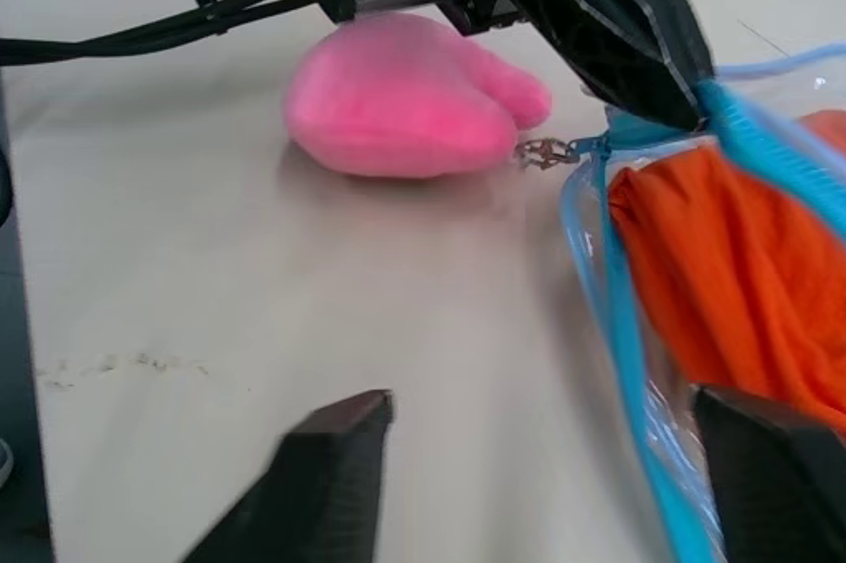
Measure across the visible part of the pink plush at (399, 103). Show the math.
True size ≈ 8.0 cm
Edge pixels: (308, 53), (503, 161)
Apparent size = sqrt((503 - 308)^2 + (161 - 53)^2) = 223 px
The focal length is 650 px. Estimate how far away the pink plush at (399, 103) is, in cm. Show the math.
Distance = focal length * true size / apparent size = 650 * 8.0 / 223 = 23.3 cm
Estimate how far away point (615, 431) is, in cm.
21.0
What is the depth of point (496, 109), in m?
0.248
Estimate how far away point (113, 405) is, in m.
0.202
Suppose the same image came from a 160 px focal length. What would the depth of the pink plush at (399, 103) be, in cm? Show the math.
Distance = focal length * true size / apparent size = 160 * 8.0 / 223 = 5.7 cm
